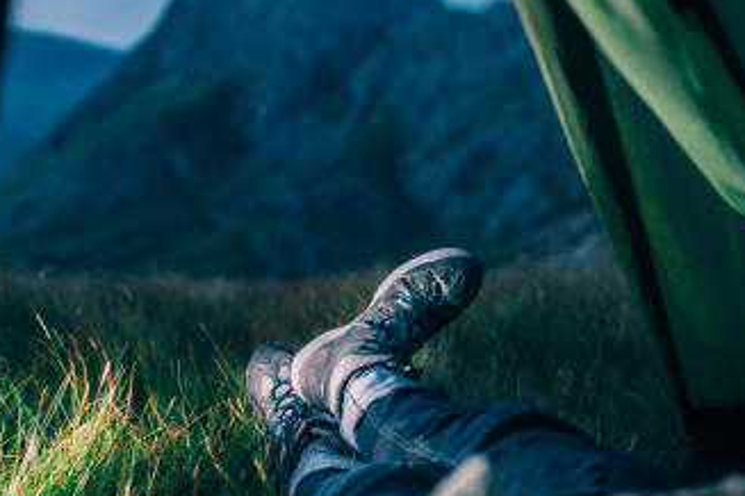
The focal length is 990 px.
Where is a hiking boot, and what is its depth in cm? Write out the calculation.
Position in the image: (388, 326)
Opposite edges: (299, 394), (475, 260)
Size in the image = sqrt((475 - 299)^2 + (394 - 260)^2) = 221 px
True size: about 26.0 cm
Distance = focal length * true size / size in the image = 990 * 26.0 / 221 = 116.5 cm
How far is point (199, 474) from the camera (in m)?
1.09
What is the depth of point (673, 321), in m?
1.08
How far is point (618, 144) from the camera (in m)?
0.99
